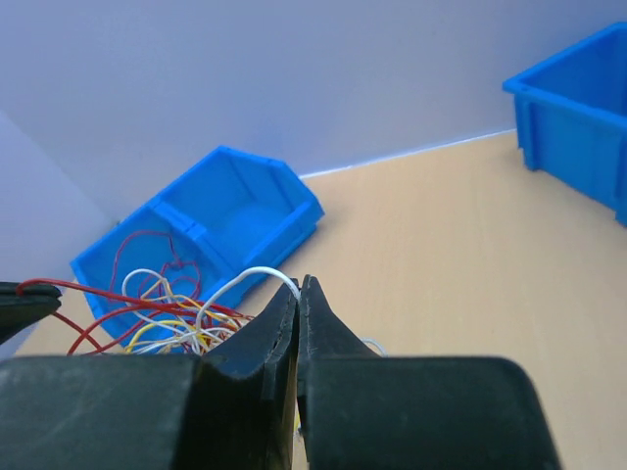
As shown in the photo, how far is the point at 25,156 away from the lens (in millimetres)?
790

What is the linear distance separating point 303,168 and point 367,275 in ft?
0.971

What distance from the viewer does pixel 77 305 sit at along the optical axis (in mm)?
696

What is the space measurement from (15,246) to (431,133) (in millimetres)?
801

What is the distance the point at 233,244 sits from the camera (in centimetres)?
62.4

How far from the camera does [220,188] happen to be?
26.74 inches

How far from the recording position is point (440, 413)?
31 mm

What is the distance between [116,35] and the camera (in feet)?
1.932

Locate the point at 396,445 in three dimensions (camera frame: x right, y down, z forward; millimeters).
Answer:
(6, 16, 30)

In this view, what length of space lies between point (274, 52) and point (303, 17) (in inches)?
2.60

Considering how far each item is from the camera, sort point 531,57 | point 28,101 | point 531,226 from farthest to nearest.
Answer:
point 28,101 > point 531,57 > point 531,226

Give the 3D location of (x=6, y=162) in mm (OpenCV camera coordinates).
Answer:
(-611, -150, 757)

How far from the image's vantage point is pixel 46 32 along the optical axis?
608 mm

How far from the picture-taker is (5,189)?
74.8cm

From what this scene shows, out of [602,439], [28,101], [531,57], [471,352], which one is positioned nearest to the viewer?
[602,439]

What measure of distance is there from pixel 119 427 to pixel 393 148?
635mm

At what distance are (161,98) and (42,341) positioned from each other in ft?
1.515

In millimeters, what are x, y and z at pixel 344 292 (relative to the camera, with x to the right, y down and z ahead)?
(35, 65, 466)

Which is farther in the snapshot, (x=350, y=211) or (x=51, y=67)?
(x=51, y=67)

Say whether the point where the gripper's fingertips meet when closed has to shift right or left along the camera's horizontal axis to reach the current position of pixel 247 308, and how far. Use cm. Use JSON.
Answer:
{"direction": "left", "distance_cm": 8.4}

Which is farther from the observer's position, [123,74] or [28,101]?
[28,101]

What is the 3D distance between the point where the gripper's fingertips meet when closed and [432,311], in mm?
285

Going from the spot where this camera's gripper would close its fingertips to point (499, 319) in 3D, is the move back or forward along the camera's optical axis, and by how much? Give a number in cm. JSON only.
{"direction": "forward", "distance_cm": 21.4}

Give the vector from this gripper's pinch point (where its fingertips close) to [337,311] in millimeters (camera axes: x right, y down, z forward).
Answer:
(31, 66, 299)

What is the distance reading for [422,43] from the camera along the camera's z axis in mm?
509

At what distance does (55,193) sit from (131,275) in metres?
0.402

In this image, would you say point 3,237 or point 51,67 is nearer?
point 51,67
